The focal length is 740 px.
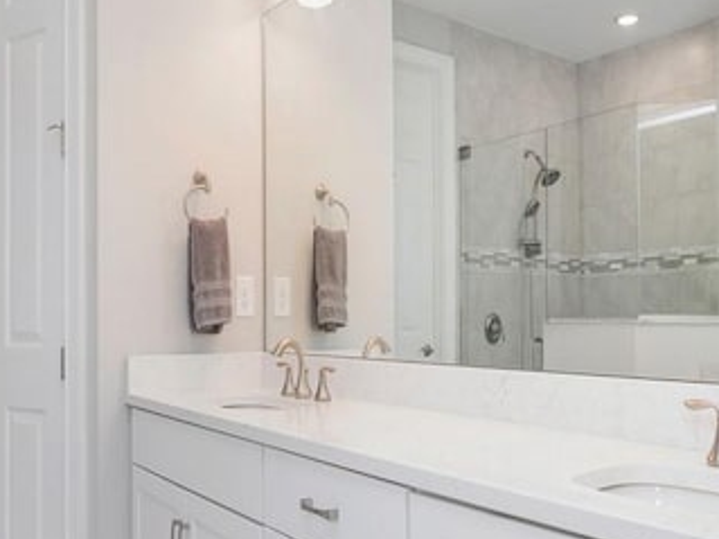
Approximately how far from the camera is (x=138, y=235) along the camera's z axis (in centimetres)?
203

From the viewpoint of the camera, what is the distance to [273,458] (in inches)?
52.9

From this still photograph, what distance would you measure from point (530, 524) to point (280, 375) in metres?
1.44

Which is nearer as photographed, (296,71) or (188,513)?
(188,513)

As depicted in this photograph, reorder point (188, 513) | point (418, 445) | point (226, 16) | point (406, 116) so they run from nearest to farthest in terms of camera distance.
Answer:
1. point (418, 445)
2. point (188, 513)
3. point (406, 116)
4. point (226, 16)

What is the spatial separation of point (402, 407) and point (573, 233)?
0.60 metres

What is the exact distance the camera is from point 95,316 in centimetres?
195

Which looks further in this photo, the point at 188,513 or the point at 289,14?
the point at 289,14

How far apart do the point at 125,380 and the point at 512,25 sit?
4.30 feet

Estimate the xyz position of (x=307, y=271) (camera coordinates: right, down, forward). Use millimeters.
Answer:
(-157, 9, 2225)

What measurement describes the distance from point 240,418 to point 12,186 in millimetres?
1157

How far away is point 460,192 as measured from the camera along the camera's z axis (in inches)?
69.8

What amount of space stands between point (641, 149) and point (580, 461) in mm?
584

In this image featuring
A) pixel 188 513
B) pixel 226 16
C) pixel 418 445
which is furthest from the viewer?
pixel 226 16

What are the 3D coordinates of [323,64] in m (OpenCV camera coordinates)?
(-0.11, -0.60, 2.21)

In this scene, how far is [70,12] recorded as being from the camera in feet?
6.72

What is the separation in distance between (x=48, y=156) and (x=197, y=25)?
1.89 feet

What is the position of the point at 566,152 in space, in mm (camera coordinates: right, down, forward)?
(407, -229, 1498)

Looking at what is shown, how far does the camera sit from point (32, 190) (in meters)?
2.12

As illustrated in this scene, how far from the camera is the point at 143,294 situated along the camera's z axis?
80.0 inches

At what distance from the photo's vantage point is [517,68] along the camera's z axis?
63.9 inches

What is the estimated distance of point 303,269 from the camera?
7.33 feet

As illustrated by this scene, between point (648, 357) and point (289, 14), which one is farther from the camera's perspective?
point (289, 14)
